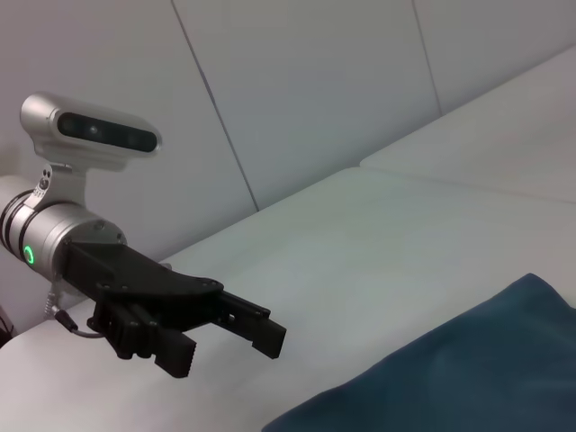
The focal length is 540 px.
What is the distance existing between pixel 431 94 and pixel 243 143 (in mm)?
381

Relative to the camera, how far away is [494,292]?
1.464 feet

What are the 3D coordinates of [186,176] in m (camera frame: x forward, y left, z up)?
(0.906, 0.177, 0.070)

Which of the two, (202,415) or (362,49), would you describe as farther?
(362,49)

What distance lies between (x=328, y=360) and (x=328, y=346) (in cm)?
1.9

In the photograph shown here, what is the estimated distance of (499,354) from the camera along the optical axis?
380 mm

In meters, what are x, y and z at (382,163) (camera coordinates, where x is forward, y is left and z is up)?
(0.862, -0.142, 0.088)

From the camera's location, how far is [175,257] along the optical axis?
0.823m

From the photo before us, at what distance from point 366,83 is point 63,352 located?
26.01 inches

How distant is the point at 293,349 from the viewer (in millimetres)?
474

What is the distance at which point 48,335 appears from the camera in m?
0.727

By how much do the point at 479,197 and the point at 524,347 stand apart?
0.271 metres

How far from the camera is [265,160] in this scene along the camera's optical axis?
3.103 feet

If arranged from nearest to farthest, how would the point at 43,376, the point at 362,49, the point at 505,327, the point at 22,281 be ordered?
the point at 505,327
the point at 43,376
the point at 22,281
the point at 362,49

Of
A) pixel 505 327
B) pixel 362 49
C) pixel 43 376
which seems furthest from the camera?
pixel 362 49

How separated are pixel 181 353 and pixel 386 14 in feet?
2.734

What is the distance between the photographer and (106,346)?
62.9 centimetres

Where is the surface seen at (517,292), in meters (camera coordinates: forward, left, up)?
(0.435, -0.177, -0.058)

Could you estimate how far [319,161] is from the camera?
0.975 metres

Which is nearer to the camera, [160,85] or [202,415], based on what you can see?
[202,415]

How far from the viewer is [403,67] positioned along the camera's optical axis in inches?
39.63

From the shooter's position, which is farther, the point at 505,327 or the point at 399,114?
the point at 399,114

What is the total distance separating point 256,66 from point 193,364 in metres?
0.556
